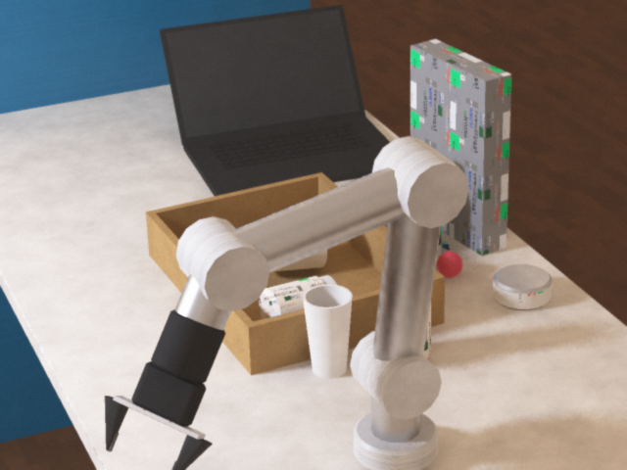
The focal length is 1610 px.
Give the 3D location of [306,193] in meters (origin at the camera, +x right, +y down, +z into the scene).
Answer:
(-0.012, -0.067, 2.579)

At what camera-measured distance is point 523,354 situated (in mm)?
2217

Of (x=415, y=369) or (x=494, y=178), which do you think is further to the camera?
(x=494, y=178)

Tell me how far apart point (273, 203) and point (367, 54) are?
2.815 m

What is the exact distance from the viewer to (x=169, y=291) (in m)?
2.407

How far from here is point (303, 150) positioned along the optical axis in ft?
9.263

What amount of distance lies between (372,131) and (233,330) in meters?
0.777

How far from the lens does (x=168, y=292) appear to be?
2.404m

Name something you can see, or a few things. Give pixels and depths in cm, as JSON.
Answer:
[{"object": "laptop", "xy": [269, 99], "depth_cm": 291.7}, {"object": "can", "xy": [522, 287], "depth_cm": 231.5}]

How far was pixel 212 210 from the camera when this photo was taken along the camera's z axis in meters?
2.515

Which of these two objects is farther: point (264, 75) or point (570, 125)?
point (570, 125)

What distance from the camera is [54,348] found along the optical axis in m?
2.268

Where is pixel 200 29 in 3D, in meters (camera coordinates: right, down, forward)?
(-0.203, -0.369, 2.904)

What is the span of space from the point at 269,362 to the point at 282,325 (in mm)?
57

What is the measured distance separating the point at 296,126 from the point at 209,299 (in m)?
1.145

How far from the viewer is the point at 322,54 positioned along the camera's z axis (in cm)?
295.5

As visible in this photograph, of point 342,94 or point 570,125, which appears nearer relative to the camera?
point 342,94

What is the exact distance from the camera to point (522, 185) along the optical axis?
4.380 m
